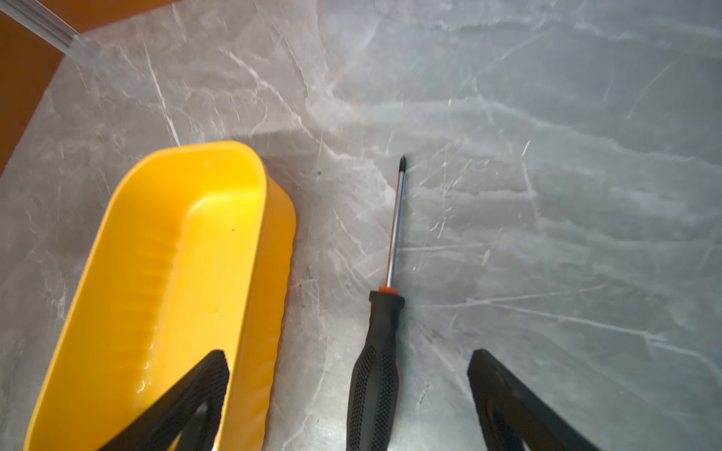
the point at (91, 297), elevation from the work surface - 5.9 centimetres
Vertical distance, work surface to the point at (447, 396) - 0.0 centimetres
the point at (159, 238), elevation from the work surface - 2.4 centimetres
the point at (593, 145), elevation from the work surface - 0.0 centimetres
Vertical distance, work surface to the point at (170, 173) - 4.8 centimetres
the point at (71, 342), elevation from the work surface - 6.2 centimetres
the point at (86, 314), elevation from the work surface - 5.9 centimetres
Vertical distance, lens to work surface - 19.4 centimetres
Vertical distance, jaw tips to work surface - 9.4 centimetres
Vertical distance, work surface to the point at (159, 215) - 3.0 centimetres
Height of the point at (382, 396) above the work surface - 2.5 centimetres
